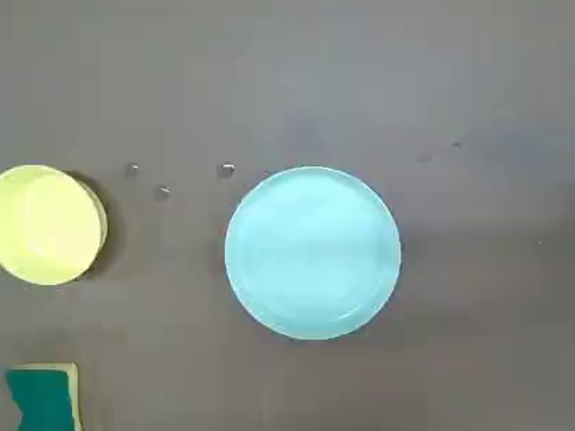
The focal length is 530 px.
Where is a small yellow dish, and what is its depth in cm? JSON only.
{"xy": [41, 217], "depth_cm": 55.4}
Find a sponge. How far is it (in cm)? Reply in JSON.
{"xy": [44, 389], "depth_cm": 58.7}
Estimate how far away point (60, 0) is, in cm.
51.2
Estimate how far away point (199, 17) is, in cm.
51.6
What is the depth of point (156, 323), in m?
0.59
